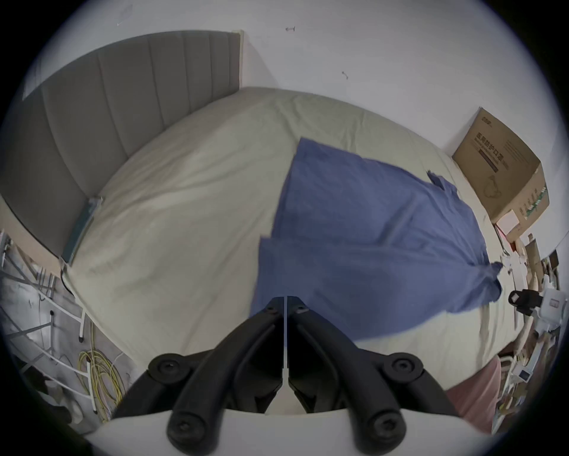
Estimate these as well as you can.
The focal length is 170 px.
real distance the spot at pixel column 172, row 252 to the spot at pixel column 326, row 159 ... 33.6 centimetres.
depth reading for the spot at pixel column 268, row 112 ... 47.3 centimetres.
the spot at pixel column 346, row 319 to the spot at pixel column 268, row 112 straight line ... 58.8 centimetres.
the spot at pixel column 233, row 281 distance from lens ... 18.2 centimetres.
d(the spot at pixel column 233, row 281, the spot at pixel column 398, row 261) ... 24.3 centimetres.
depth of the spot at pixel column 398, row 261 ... 22.4 centimetres.
